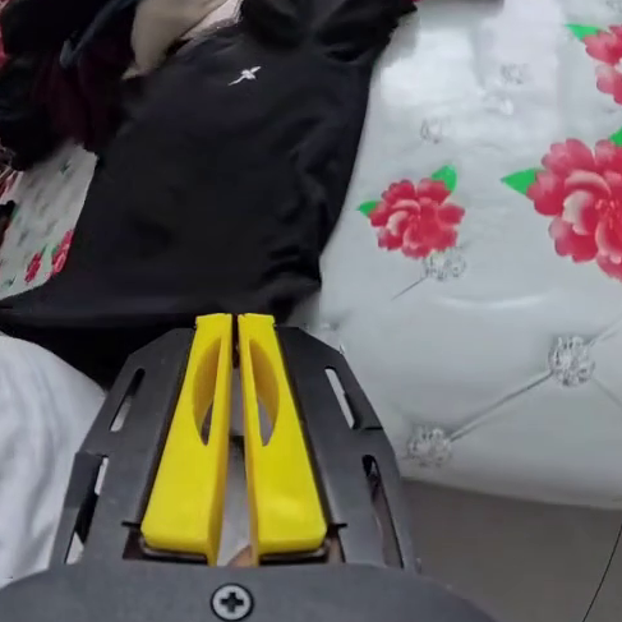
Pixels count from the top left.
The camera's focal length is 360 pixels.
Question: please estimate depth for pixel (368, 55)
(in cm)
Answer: 41.1 cm

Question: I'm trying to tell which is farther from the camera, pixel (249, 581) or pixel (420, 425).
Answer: pixel (420, 425)

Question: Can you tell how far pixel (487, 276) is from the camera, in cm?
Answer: 29.1 cm

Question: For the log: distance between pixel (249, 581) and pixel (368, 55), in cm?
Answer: 53.3 cm

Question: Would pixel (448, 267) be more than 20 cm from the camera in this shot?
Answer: yep

